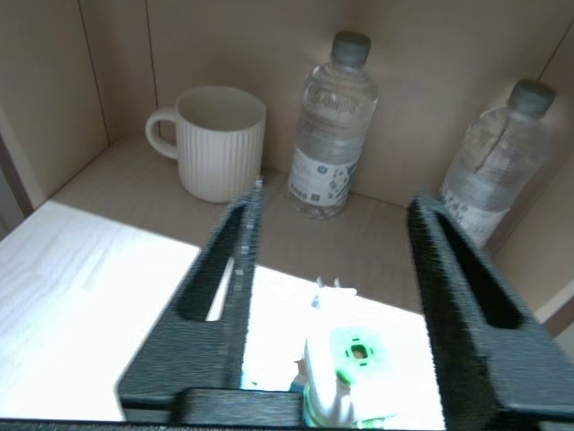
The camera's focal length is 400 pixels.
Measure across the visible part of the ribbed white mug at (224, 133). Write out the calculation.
Actual span ≈ 11.1 cm
Edge pixels: (178, 166), (265, 106)
Span in pixels = √((265 - 178)² + (166 - 106)²) = 106 px
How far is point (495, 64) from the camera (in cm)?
33.7
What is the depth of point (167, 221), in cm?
40.4
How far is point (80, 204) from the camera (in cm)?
40.3
